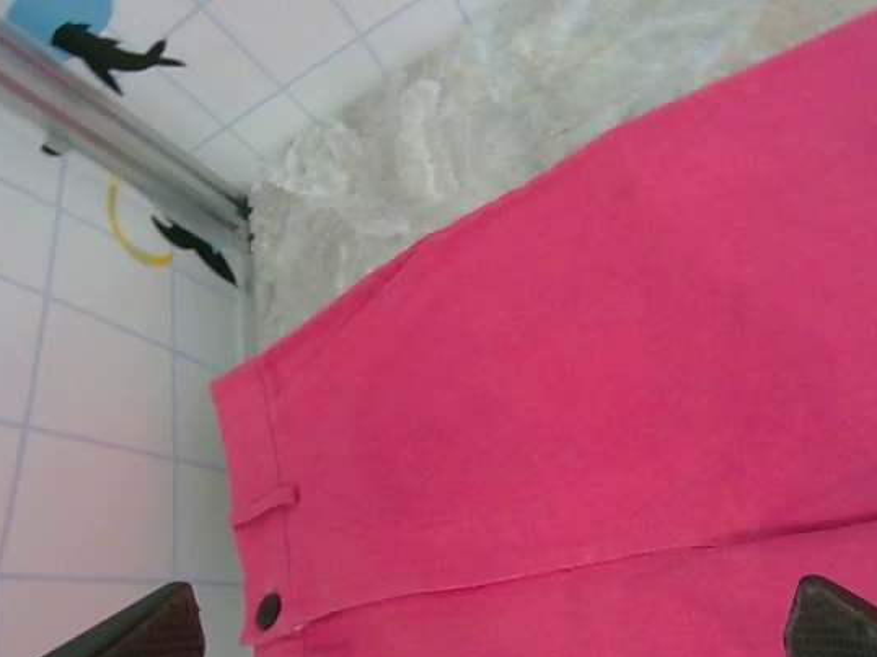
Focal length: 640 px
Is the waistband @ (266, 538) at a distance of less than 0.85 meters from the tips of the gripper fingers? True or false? true
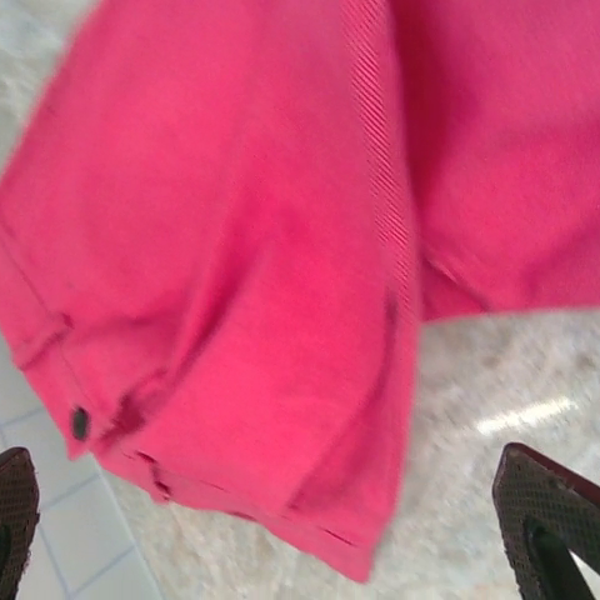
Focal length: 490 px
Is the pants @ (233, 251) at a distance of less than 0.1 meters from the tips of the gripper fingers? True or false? false
